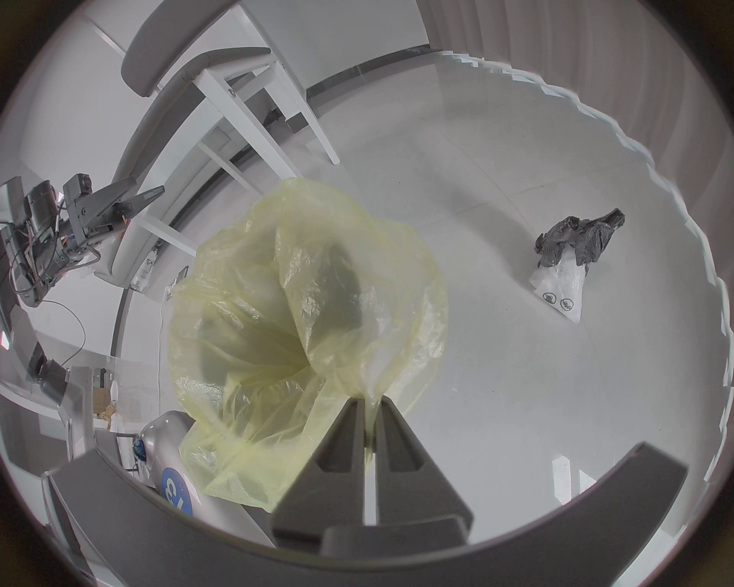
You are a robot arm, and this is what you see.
<question>Would you say pixel x=372, y=205 sits under 200 millimetres away from the camera?
A) Yes B) No</question>
<answer>B)</answer>
<question>Tell me how far it is between pixel x=505, y=257 and pixel x=526, y=207.
A) 305 millimetres B) 147 millimetres C) 634 millimetres D) 1315 millimetres</question>
<answer>B)</answer>
<question>State how much farther from the camera pixel x=477, y=269 is than pixel x=523, y=380.
A) 38 millimetres B) 58 millimetres C) 89 millimetres D) 24 millimetres</question>
<answer>C)</answer>
<question>Estimate the distance between the camera and pixel x=505, y=257.
A) 328 millimetres B) 161 millimetres</question>
<answer>A)</answer>
